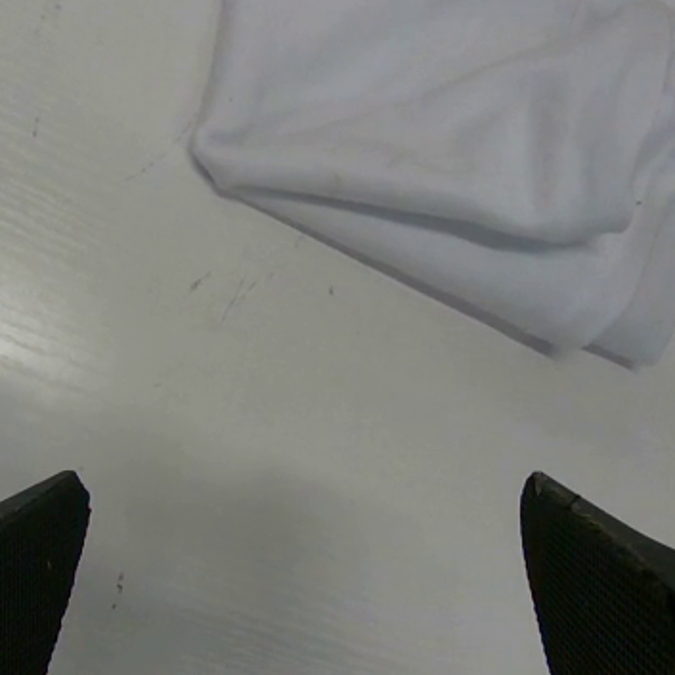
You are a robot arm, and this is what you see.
Query: In 3D, how far are the fingertips from the cloth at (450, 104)? Roughly is fine.
Result: 172 mm
